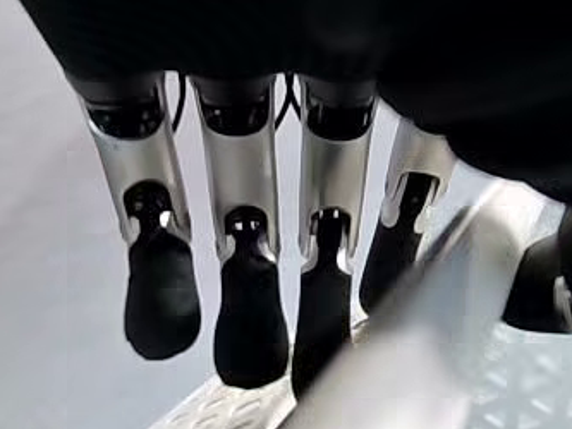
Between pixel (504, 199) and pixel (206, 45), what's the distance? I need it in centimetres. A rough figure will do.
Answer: About 9 cm
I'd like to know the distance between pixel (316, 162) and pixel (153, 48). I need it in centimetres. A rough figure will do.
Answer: About 5 cm
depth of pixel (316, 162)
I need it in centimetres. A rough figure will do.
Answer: About 12 cm
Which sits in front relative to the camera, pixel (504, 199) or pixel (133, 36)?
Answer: Pixel (133, 36)
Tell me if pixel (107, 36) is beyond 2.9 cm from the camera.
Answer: Yes
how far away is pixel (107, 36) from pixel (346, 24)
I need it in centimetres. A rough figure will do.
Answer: About 3 cm
